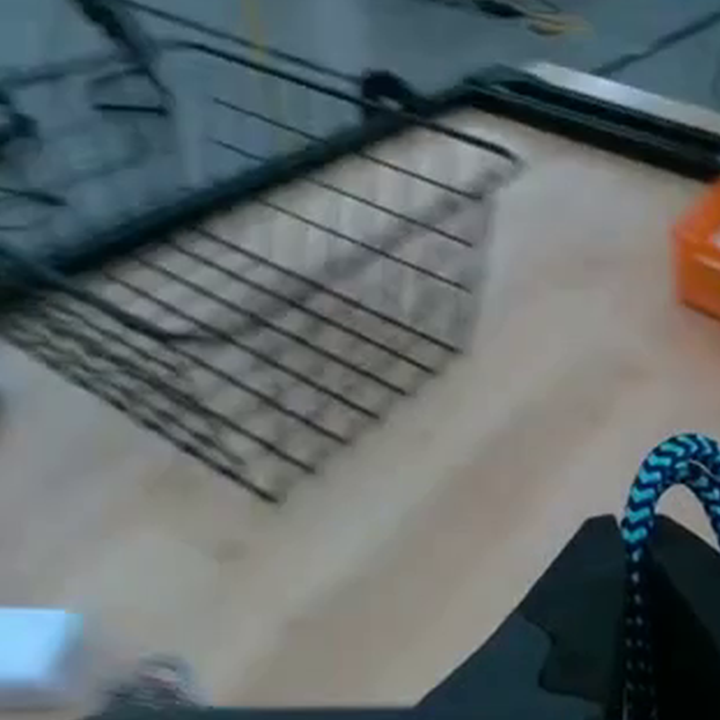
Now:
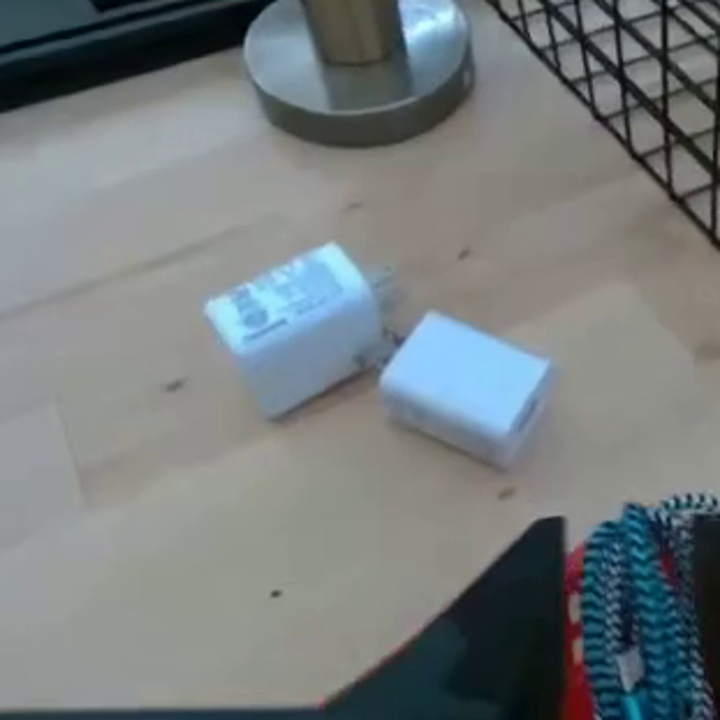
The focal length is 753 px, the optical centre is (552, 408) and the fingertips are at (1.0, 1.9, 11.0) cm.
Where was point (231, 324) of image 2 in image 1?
out of view
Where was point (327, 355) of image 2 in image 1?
out of view
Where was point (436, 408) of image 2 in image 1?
out of view
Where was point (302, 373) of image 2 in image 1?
out of view
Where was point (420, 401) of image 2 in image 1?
out of view
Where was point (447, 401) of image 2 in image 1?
out of view
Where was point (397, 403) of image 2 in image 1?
out of view
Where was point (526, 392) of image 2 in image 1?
[54, 639]
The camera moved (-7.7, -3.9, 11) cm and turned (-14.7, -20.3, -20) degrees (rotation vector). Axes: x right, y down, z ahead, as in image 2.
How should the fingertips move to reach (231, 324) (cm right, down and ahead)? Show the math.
In image 1: out of view, so can't triangulate
Estimated depth ≈ 22.1 cm
Right of the camera = (x - centre x) * depth / focal length = (231 - 552) * 22.1 / 753 = -9.4 cm
Down from the camera = (y - centre y) * depth / focal length = (324 - 408) * 22.1 / 753 = -2.5 cm
From the fingertips = (right, down, depth) - fingertips = (-9.4, -2.5, 22.1) - (1.0, 1.9, 11.0) = (-10.4, -4.4, 11.1) cm
If I closed now, would that point be between the fingertips? no
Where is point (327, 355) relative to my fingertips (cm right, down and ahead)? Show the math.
In image 1: out of view, so can't triangulate
Estimated depth ≈ 24.1 cm
Right of the camera = (x - centre x) * depth / focal length = (327 - 552) * 24.1 / 753 = -7.2 cm
Down from the camera = (y - centre y) * depth / focal length = (355 - 408) * 24.1 / 753 = -1.7 cm
From the fingertips = (right, down, depth) - fingertips = (-7.2, -1.7, 24.1) - (1.0, 1.9, 11.0) = (-8.2, -3.6, 13.1) cm
If I closed now, would that point be between the fingertips? no
